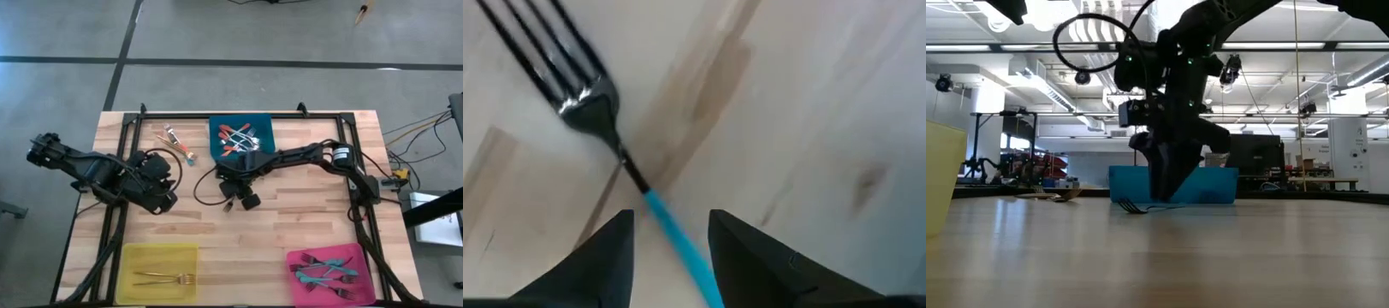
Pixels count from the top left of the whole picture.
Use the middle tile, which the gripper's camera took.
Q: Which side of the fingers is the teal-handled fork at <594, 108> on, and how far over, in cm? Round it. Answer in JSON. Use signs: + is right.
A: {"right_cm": -3}
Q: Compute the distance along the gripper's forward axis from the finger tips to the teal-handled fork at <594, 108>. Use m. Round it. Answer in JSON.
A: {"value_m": 0.02}
